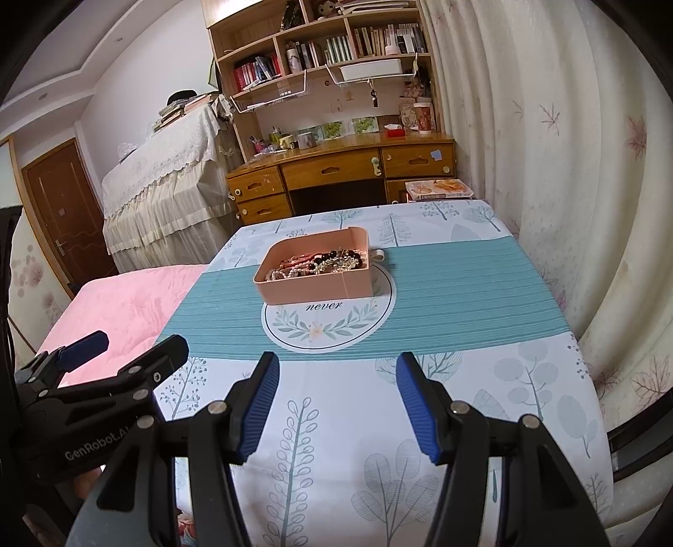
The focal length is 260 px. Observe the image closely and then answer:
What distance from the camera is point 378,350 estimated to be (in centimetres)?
29.4

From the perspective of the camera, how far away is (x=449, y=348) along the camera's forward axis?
0.272 meters

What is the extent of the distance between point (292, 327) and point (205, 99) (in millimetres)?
1605

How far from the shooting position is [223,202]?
135.9cm

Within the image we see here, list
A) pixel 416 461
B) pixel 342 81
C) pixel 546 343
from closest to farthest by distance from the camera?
pixel 416 461 < pixel 546 343 < pixel 342 81

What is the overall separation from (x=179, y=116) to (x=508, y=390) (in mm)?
1989

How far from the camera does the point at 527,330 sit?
255 millimetres

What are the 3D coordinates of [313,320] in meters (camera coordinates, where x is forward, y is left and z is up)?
(0.354, 0.034, -0.042)

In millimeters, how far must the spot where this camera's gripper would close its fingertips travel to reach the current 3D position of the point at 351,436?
140

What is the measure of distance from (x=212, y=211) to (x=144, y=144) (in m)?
0.951

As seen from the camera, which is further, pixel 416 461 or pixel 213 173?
pixel 213 173

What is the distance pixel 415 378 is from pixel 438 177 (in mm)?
1195

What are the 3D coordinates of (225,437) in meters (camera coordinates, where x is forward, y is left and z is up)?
(0.066, 0.035, -0.046)

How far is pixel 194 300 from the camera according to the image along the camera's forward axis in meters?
0.466

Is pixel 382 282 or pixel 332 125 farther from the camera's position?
pixel 332 125

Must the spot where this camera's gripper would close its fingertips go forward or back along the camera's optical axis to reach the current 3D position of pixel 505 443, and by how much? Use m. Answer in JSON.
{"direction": "back", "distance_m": 0.071}

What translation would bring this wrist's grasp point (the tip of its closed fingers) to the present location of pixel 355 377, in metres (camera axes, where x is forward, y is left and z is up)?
(0.143, -0.019, -0.060)

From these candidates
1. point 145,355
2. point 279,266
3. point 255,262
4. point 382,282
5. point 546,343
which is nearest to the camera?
point 145,355

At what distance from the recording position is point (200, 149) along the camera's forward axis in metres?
1.176

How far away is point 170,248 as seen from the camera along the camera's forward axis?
147.6 cm

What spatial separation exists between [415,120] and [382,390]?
144.8 cm

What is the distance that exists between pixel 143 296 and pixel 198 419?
103.4 centimetres

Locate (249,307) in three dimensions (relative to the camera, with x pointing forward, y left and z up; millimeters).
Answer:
(408, 146, -29)

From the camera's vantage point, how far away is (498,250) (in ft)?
1.256

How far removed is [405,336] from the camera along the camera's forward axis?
0.299 m

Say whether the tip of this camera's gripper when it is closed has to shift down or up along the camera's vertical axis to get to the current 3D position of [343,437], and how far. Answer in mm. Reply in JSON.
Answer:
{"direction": "down", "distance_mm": 107}

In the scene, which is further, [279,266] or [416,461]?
[279,266]
